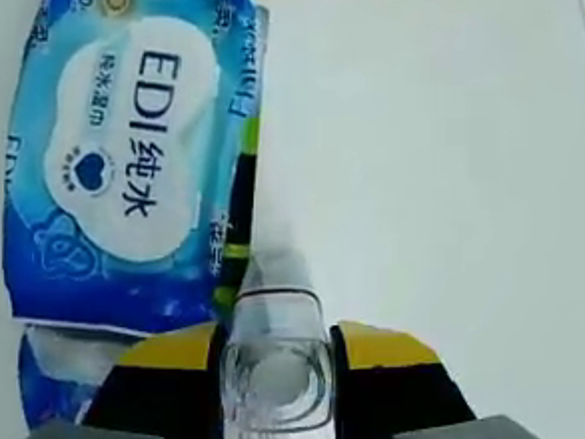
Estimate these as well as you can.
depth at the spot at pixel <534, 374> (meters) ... 0.246
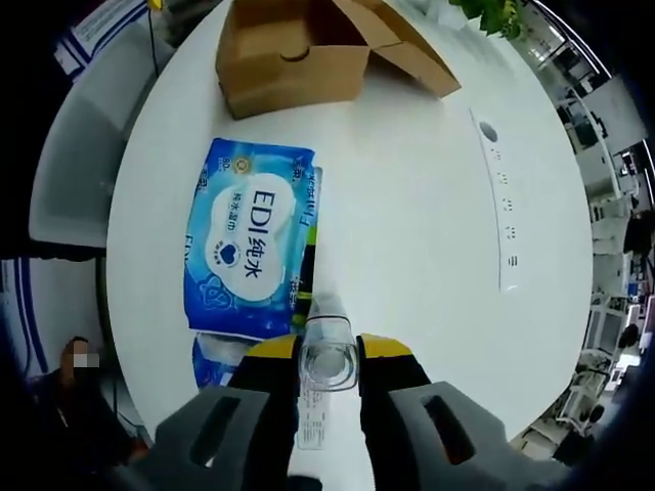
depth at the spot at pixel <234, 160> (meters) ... 0.174
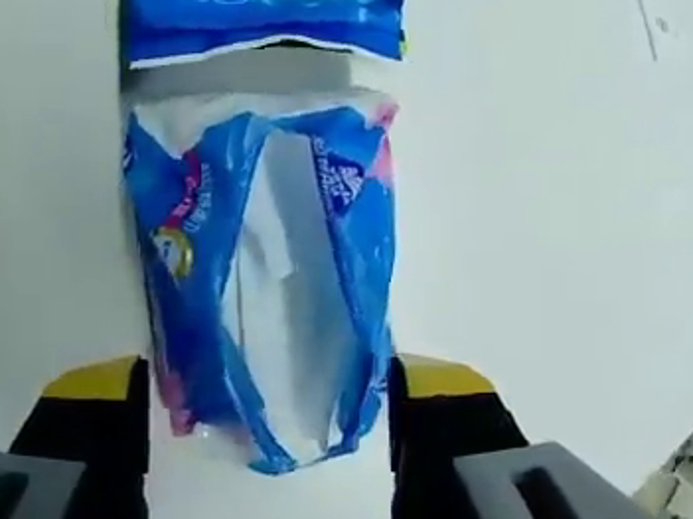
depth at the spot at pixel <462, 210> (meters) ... 0.198
